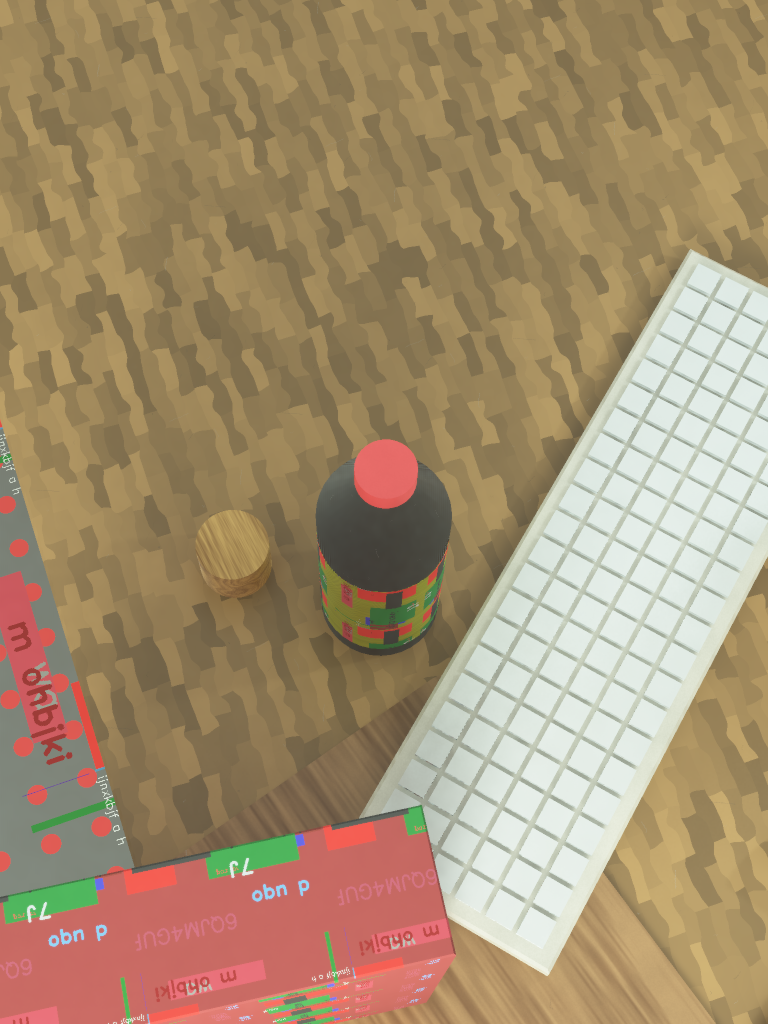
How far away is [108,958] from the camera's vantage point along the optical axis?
2.011 ft

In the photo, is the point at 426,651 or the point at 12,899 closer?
the point at 12,899

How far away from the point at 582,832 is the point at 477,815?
0.058 metres

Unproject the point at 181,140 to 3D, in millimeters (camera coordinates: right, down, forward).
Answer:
(-132, -242, 1065)

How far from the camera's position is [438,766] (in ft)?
2.970

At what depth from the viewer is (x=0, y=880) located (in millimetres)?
1530

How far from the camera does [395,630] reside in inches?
35.44

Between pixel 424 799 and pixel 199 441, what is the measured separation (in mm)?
258

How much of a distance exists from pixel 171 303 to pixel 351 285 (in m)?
0.114

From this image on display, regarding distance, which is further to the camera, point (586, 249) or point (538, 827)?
point (586, 249)

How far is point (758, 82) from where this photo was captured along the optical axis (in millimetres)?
1087

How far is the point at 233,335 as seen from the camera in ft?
3.334

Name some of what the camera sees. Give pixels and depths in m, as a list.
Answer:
- cylinder (234,553): 0.930 m

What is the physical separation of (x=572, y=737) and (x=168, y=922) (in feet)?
1.148

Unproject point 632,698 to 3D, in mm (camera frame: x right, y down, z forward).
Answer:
(140, 105, 920)

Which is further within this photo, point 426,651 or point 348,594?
point 426,651

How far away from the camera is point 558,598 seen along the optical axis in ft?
3.085

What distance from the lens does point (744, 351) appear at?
0.997 metres
